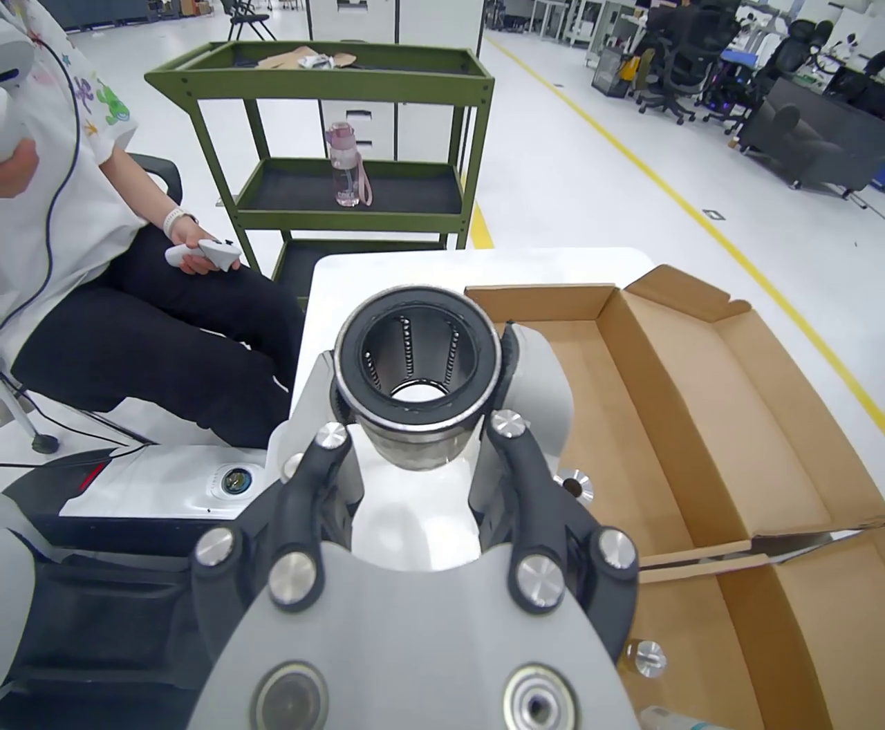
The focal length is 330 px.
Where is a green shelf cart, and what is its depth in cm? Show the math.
Position in the image: (287, 196)
Endpoints: (314, 264), (320, 42)
Span in pixels = √((320 - 314)² + (264 - 42)²) = 222 px
Real span ≈ 66.4 cm
Depth = focal length × real span / span in pixels = 330 × 66.4 / 222 = 98.7 cm
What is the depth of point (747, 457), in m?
0.313
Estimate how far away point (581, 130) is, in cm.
262.3
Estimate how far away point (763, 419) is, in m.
0.384
